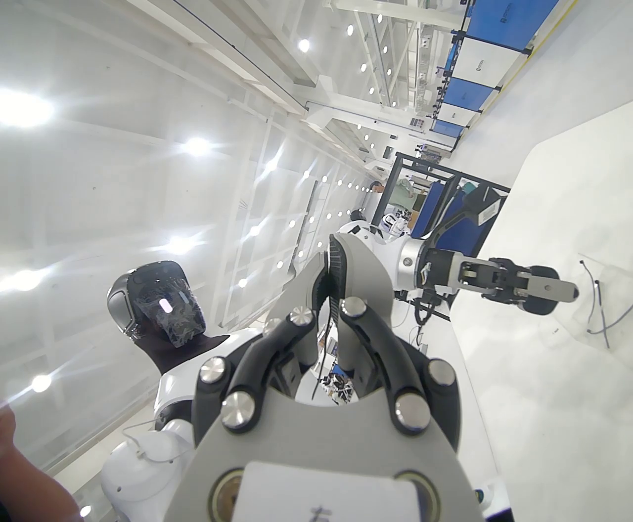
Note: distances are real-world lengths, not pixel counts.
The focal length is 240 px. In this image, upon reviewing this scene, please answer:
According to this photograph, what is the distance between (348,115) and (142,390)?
6881 mm

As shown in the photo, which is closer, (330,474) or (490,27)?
(330,474)

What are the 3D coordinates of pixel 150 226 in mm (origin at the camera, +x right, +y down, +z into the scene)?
(-2550, -350, 3358)

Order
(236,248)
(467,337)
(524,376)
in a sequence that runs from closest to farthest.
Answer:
1. (524,376)
2. (467,337)
3. (236,248)

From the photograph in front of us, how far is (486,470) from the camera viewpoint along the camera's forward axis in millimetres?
355

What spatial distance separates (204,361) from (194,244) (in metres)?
4.123

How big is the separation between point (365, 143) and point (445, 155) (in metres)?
1.953

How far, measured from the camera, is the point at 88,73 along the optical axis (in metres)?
2.178

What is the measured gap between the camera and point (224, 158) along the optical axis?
12.900 feet

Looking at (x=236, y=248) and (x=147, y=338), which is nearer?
(x=147, y=338)

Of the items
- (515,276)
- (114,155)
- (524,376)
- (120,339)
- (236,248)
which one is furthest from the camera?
(236,248)

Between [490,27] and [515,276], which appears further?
[490,27]

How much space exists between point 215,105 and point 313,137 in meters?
2.737

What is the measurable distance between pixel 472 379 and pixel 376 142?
6.383 meters

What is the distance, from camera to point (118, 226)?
3.016 meters

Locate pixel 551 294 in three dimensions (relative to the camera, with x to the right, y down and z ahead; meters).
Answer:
(0.240, 0.047, 0.243)

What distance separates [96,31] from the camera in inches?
81.26

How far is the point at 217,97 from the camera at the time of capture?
3404 millimetres

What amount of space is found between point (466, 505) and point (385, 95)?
24.731ft

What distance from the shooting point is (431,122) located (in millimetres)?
5260

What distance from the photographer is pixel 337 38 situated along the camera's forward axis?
14.795 ft

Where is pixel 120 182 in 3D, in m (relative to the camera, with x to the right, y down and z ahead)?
(-2.589, -0.862, 2.846)

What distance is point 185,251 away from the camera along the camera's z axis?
399.4 centimetres
